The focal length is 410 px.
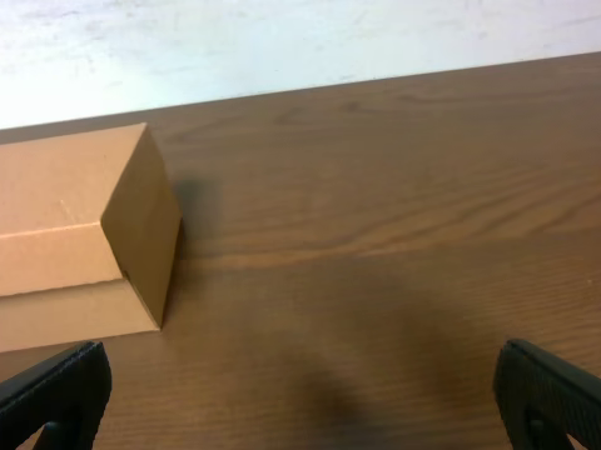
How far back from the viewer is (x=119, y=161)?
0.28m

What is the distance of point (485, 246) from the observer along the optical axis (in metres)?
0.33

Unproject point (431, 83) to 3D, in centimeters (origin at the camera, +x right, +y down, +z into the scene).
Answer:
(18.4, -20.0, 56.8)

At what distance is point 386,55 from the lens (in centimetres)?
58.0

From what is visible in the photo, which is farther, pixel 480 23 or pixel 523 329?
pixel 480 23

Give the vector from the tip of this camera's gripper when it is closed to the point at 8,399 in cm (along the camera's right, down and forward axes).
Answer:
(-4.8, -0.6, -2.9)

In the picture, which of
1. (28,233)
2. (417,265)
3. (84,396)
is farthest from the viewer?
(417,265)

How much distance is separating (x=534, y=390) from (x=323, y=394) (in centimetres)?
18.4

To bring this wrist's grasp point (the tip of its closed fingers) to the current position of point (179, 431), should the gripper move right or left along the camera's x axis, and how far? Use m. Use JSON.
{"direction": "left", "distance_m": 0.071}

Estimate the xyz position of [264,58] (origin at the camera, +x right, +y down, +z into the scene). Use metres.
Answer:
(-0.050, -0.235, 0.570)

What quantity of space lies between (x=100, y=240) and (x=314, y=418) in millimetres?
161

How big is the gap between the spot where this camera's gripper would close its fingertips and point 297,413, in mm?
165

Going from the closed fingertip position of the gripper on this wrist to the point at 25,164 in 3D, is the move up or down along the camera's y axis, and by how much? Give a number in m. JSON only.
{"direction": "up", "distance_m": 0.078}

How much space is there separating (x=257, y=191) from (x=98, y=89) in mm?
342

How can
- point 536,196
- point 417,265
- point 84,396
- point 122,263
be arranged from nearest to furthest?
point 84,396 → point 122,263 → point 417,265 → point 536,196

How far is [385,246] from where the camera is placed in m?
0.34

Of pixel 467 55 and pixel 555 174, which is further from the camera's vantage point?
pixel 467 55

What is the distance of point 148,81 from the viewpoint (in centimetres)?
58.1

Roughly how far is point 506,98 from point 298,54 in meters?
0.28

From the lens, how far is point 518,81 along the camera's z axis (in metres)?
0.55

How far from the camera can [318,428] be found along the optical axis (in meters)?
0.23

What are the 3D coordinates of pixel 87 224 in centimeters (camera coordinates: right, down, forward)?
(-11.8, 0.0, 22.3)

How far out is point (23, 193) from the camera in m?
0.26

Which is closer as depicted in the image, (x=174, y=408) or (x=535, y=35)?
(x=174, y=408)

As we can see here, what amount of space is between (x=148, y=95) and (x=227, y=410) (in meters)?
0.49

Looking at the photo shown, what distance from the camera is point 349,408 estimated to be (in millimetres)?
240

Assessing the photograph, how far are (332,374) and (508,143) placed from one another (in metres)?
0.33
